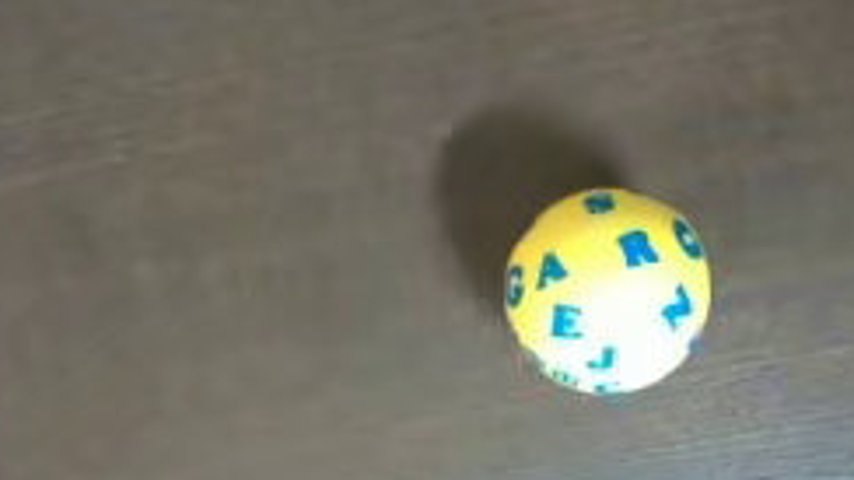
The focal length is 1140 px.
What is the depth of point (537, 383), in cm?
40.5
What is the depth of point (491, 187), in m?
0.41
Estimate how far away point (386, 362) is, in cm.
40.3
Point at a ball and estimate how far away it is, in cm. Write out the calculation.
Location: (610, 289)
Edge pixels: (505, 290), (712, 290)
Span in the image = 712 - 505 = 207 px
Actual span ≈ 6.4 cm
Depth = focal length × actual span / span in the image = 1140 × 6.4 / 207 = 35.2 cm
